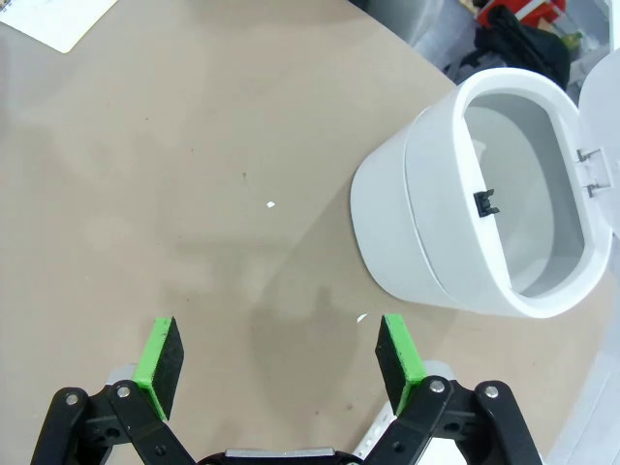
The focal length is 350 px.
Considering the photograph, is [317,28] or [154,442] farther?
[317,28]

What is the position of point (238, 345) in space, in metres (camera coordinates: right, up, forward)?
(-0.051, -0.075, 0.241)

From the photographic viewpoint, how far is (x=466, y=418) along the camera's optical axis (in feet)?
0.290

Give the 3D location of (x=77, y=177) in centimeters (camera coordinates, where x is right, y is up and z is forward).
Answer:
(-17.4, 4.7, 22.2)

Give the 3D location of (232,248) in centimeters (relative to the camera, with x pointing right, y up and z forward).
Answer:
(-5.5, -0.6, 24.6)

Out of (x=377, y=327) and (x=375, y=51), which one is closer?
(x=377, y=327)

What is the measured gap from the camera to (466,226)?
146mm

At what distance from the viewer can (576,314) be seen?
0.330 metres

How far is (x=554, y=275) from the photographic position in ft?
0.609

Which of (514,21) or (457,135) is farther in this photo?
(514,21)

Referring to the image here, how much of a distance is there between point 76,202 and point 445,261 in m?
0.250

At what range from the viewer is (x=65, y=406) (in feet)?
0.247

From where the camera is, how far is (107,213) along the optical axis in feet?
0.741

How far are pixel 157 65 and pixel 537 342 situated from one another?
1.464ft

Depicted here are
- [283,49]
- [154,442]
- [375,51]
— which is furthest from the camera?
[375,51]

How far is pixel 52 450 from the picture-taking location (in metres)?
0.060

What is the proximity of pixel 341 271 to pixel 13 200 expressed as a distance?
0.270 m

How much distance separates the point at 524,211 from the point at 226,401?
264mm

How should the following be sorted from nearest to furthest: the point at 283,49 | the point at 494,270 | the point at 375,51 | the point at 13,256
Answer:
1. the point at 494,270
2. the point at 13,256
3. the point at 283,49
4. the point at 375,51

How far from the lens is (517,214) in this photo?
9.42 inches

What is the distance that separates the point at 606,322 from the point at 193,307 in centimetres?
50.7

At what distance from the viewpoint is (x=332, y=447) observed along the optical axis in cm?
24.9

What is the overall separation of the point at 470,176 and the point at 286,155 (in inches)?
5.93
